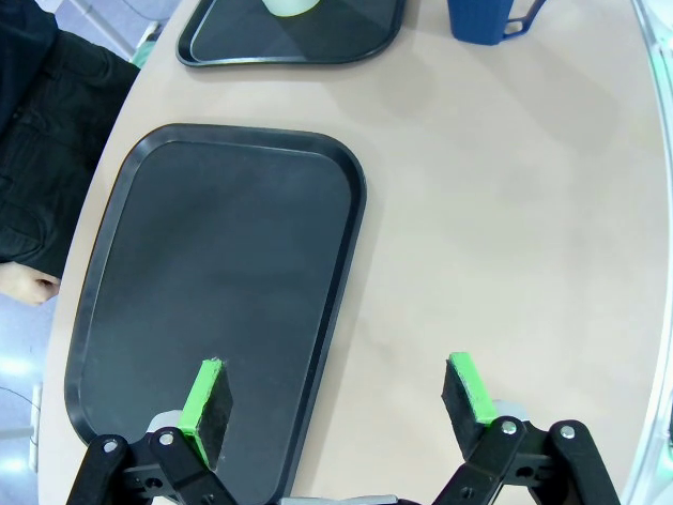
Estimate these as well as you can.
Give me the depth of the point at <64, 352>. Answer in meters. Answer in a sentence.
It's roughly 0.35 metres from the lens.
Estimate the distance between the camera and the point at <18, 372>. Answer in meters. Tell me briefly.
1.46 metres.
In this picture, how far from the camera is the point at <332, 186>, in meters? Tell me briefly.
Around 0.32 metres.
For the point at <541, 184> and the point at <44, 448>, which is farther from the camera? Answer in a sentence.
It would be the point at <44, 448>.
Taking depth into account, what's the distance between the point at <44, 448> and the point at <541, 184>, in meters? Tell me briefly.
Looks like 0.61 metres.
